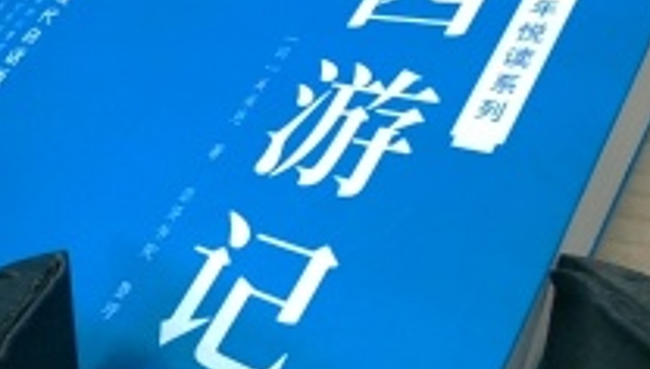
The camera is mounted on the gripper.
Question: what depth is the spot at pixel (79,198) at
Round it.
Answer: About 11 cm.

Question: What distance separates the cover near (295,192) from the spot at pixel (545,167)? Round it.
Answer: About 3 cm.

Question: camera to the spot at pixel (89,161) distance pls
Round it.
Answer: About 11 cm.

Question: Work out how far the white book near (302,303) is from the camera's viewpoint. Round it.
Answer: Not in view.

